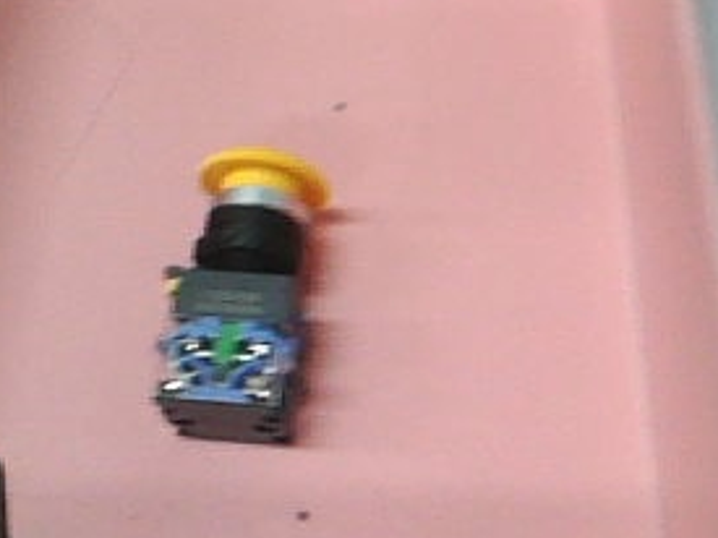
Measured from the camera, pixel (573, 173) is 39.6 cm away.
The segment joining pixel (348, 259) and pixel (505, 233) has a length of 4.8 cm.
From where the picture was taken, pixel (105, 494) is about 35.5 cm away.
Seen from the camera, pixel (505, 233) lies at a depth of 38.8 cm.
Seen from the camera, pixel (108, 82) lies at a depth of 42.8 cm.
